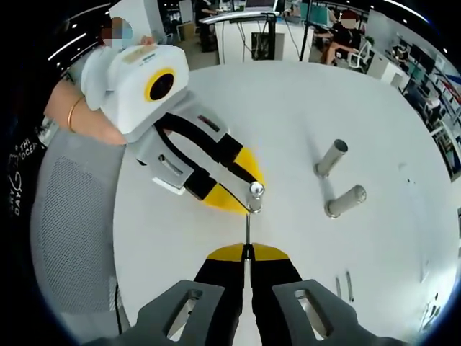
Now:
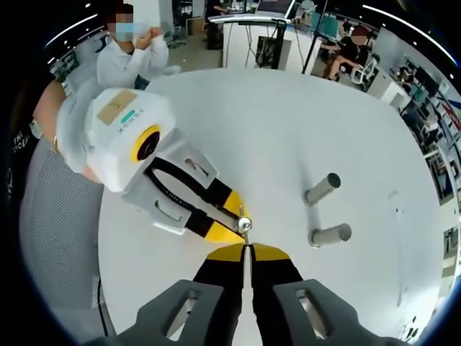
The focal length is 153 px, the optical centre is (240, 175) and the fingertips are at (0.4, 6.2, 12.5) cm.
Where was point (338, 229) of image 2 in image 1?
[353, 190]
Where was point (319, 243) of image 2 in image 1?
[336, 212]
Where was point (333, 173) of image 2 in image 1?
[339, 139]
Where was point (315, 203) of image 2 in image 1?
[327, 174]
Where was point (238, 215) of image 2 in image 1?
[251, 174]
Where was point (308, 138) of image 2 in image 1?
[312, 115]
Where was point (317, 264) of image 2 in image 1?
[335, 236]
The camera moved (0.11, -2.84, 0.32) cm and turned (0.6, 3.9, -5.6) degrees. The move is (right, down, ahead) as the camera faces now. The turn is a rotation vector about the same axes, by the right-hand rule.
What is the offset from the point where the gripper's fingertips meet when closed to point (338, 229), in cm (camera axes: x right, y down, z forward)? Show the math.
In image 1: (353, 190)
Lens distortion: too large to triangulate
Depth by eye ≈ 12.7 cm
Right of the camera ≈ 10.2 cm
Down from the camera ≈ 5.6 cm
Offset = (right, down, depth) − fingertips = (10.2, 5.6, 12.7) − (0.4, 6.2, 12.5) = (9.8, -0.6, 0.2) cm
Between the fingers? no
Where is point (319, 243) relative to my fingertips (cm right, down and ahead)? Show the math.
In image 1: (336, 212)
Lens distortion: too large to triangulate
Depth by eye ≈ 15.9 cm
Right of the camera ≈ 9.9 cm
Down from the camera ≈ 8.5 cm
Offset = (right, down, depth) − fingertips = (9.9, 8.5, 15.9) − (0.4, 6.2, 12.5) = (9.5, 2.3, 3.4) cm
Between the fingers? no
